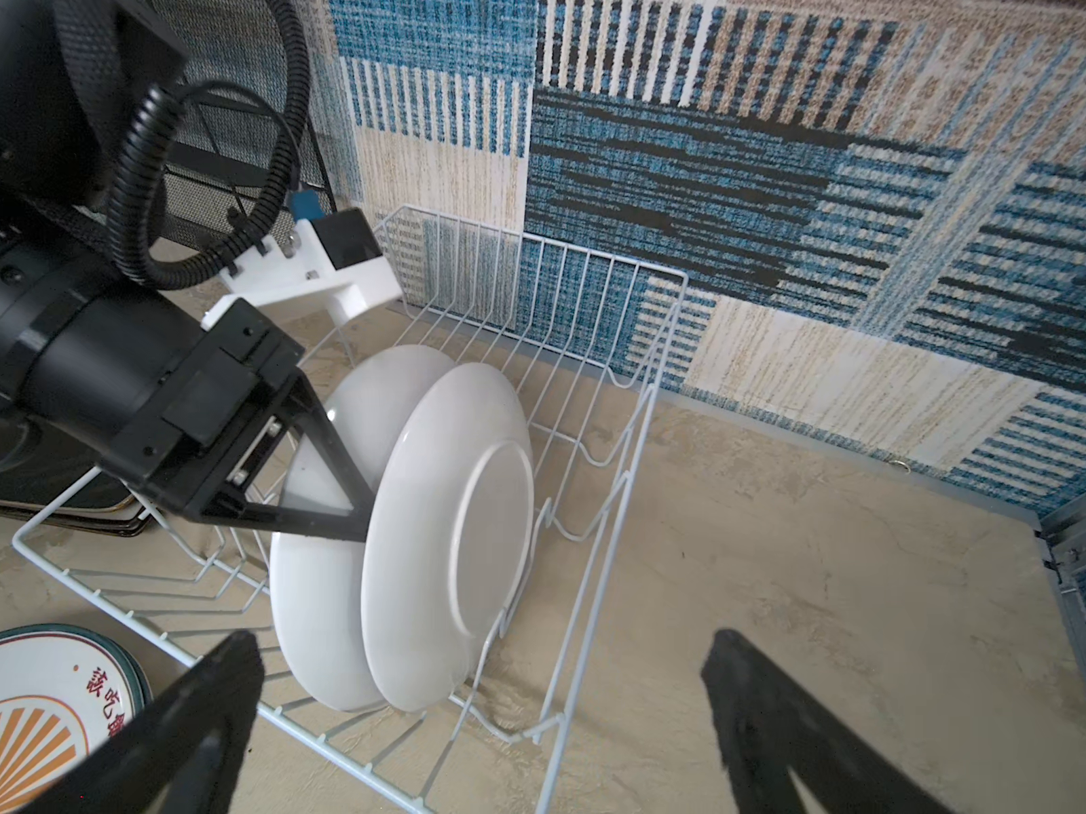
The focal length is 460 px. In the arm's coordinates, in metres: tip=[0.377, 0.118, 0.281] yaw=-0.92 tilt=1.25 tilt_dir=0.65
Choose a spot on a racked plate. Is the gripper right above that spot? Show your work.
Racked plate: pixel (313, 606)
Going straight down, the gripper lands at: (480, 813)
Error right in the image: about -0.076 m
Error up in the image: about 0.055 m
Image right, in the arm's axes = (cos(yaw), sin(yaw)) = (cos(-0.92), sin(-0.92)) = (0.606, -0.796)
Image up, in the arm's axes = (-sin(yaw), cos(yaw)) = (0.796, 0.606)
Move = error right * image right + error up * image up = -0.076 * (0.606, -0.796) + 0.055 * (0.796, 0.606) = (-0.002, 0.094) m
Target = tip + move = (0.377, 0.118) + (-0.002, 0.094) = (0.375, 0.212) m
Length of the move = sqrt((-0.002)^2 + 0.094^2) = 0.094 m
Lined up (within 0.02 m)? 0.094 >= 0.02, so no
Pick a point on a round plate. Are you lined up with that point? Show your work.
Round plate: pixel (2, 704)
Going straight down, the gripper lands at: (480, 813)
Error right in the image: about -0.323 m
Error up in the image: about 0.053 m
Image right, in the arm's axes = (cos(yaw), sin(yaw)) = (cos(-0.92), sin(-0.92)) = (0.606, -0.796)
Image up, in the arm's axes = (-sin(yaw), cos(yaw)) = (0.796, 0.606)
Move = error right * image right + error up * image up = -0.323 * (0.606, -0.796) + 0.053 * (0.796, 0.606) = (-0.154, 0.289) m
Target = tip + move = (0.377, 0.118) + (-0.154, 0.289) = (0.223, 0.407) m
Length of the move = sqrt((-0.154)^2 + 0.289^2) = 0.327 m
Lined up (within 0.02 m)? 0.327 >= 0.02, so no
